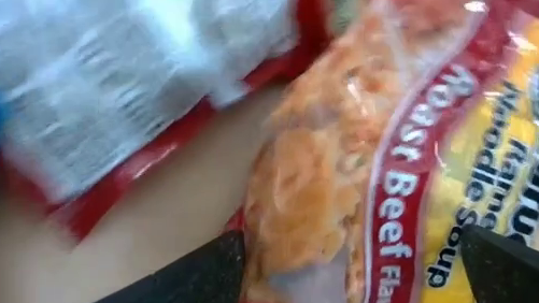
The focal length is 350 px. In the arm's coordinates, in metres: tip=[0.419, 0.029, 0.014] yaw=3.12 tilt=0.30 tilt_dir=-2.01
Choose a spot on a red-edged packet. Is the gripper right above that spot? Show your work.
Red-edged packet: pixel (117, 92)
Spot straight below the gripper: (355, 248)
Error right in the picture ≈ -0.064 m
Error up in the picture ≈ 0.045 m
Picture right, in the arm's axes = (cos(yaw), sin(yaw)) = (cos(3.12), sin(3.12)) = (-1.000, 0.022)
Picture up, in the arm's axes = (-sin(yaw), cos(yaw)) = (-0.022, -1.000)
Move = error right × picture right + error up × picture up = -0.064 × (-1.000, 0.022) + 0.045 × (-0.022, -1.000) = (0.063, -0.046) m
Target = tip + move = (0.419, 0.029) + (0.063, -0.046) = (0.482, -0.017) m
Length of the move = √(0.063² + (-0.046)²) = 0.078 m
Lined up (within 0.02 m)? 0.078 ≥ 0.02, so no
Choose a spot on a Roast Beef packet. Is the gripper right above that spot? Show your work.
Roast Beef packet: pixel (408, 177)
Spot straight below the gripper: (355, 248)
Error right in the picture ≈ 0.011 m
Error up in the picture ≈ 0.023 m
Picture right, in the arm's axes = (cos(yaw), sin(yaw)) = (cos(3.12), sin(3.12)) = (-1.000, 0.022)
Picture up, in the arm's axes = (-sin(yaw), cos(yaw)) = (-0.022, -1.000)
Move = error right × picture right + error up × picture up = 0.011 × (-1.000, 0.022) + 0.023 × (-0.022, -1.000) = (-0.012, -0.023) m
Target = tip + move = (0.419, 0.029) + (-0.012, -0.023) = (0.407, 0.006) m
Length of the move = √((-0.012)² + (-0.023)²) = 0.026 m
Lined up (within 0.02 m)? 0.026 ≥ 0.02, so no
